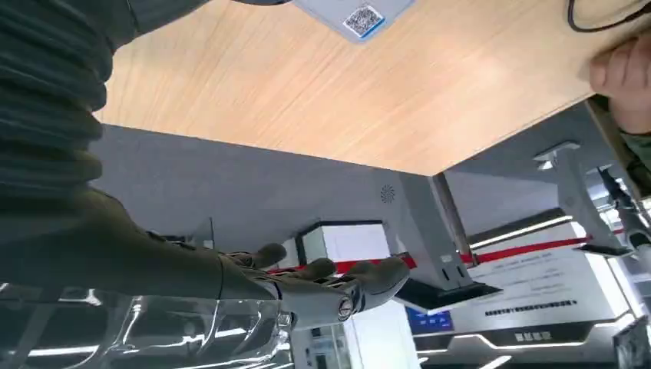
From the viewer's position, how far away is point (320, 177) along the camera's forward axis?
8.220 ft

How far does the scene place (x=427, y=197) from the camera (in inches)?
62.72

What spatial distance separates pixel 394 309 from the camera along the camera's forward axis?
3656 millimetres

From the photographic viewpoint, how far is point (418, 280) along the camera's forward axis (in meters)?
1.423

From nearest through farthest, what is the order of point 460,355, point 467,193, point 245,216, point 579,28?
1. point 579,28
2. point 245,216
3. point 467,193
4. point 460,355

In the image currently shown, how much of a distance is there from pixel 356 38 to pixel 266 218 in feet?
9.450

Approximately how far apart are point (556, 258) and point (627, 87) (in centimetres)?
745.1

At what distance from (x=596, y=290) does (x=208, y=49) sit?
25.382 ft

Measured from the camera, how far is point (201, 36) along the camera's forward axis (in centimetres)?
25.1

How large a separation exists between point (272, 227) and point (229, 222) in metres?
0.535

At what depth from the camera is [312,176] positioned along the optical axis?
2.448 meters

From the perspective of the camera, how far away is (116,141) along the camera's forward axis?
1.557 metres

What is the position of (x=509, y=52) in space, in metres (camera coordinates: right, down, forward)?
(0.195, -0.143, 0.350)

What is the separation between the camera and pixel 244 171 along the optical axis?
2133 millimetres

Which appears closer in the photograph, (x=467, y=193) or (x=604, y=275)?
(x=467, y=193)

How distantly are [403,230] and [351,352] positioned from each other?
2078mm

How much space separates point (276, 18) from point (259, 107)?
0.115 metres

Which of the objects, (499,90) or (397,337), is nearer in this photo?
(499,90)

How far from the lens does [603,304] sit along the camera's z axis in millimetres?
5760

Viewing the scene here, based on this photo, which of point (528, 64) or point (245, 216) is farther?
point (245, 216)

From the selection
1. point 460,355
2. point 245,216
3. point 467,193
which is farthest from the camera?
point 460,355

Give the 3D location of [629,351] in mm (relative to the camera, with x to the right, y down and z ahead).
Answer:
(3616, 1957, 3927)

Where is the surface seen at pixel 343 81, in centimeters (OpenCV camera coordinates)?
(1.8, -10.8, 33.7)
